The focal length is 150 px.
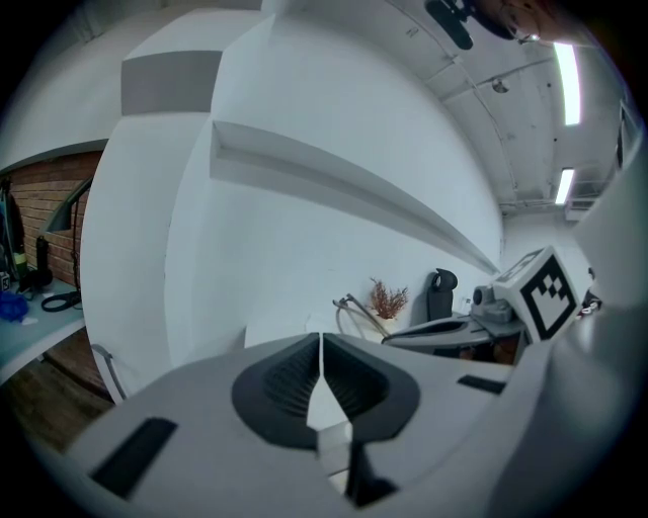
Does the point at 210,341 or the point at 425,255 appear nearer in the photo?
the point at 210,341

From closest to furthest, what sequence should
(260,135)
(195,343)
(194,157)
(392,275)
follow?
(194,157) → (260,135) → (195,343) → (392,275)

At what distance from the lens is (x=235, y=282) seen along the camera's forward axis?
539mm

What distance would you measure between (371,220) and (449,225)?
69.2cm

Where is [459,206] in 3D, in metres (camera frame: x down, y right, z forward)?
(-0.427, 1.122, 0.980)

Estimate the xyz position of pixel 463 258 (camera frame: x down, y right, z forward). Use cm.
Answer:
(0.0, 159.4, 138.2)

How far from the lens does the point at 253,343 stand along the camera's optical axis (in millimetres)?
460

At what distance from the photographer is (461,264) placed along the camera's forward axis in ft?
4.472

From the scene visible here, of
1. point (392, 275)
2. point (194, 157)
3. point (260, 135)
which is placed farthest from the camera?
point (392, 275)

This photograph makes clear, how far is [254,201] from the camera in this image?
1.800 ft

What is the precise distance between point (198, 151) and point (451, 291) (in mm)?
1827

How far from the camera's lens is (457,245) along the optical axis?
1.283 meters

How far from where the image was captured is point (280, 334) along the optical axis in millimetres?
564

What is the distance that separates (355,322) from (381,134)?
967 millimetres

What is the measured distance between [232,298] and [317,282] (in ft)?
1.185

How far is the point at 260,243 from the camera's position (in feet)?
1.871

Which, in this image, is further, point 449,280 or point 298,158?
point 449,280

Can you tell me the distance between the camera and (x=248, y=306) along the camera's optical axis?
563mm

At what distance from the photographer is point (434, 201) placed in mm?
794

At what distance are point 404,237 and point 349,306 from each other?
1.829ft

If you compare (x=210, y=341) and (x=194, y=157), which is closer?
(x=194, y=157)

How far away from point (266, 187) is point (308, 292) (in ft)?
1.567

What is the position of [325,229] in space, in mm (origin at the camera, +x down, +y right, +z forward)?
(-132, 11, 678)
